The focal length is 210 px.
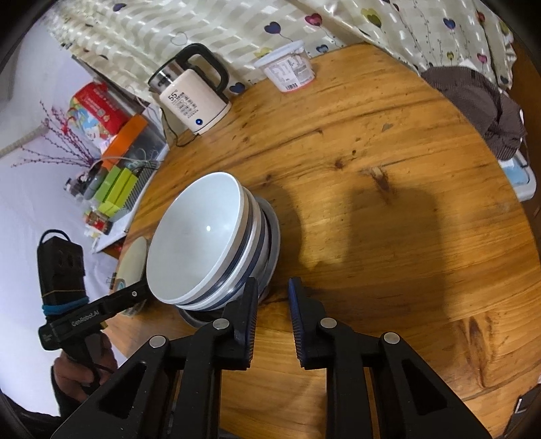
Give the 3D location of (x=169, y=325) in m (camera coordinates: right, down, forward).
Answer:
(-0.130, 0.125, 0.227)

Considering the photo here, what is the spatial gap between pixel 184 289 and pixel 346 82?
1.248ft

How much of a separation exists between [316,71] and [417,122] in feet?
1.02

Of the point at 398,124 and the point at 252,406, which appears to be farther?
the point at 398,124

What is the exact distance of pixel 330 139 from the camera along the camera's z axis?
0.23 m

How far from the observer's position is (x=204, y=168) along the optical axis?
15.02 inches

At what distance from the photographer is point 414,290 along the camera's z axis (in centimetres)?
11.1

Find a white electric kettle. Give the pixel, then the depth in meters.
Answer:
(193,98), 0.438 meters

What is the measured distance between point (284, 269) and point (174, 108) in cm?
53.3

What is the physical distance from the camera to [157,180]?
0.56 m

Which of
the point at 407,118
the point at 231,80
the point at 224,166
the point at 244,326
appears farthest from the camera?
the point at 231,80

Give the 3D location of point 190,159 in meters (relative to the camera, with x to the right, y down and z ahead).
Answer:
(-0.196, -0.171, 0.463)

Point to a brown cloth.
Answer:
[479,111]

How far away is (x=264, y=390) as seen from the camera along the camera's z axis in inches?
5.10

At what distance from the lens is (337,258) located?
15.6cm

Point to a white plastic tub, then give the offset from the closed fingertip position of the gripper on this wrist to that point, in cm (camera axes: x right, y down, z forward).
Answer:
(287, 69), offset (3.2, -33.7, 17.7)

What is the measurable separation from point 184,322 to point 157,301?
8.9cm

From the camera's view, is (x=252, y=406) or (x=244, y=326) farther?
(x=252, y=406)

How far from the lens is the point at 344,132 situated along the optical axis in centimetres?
21.7

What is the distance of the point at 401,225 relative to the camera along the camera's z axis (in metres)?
0.14
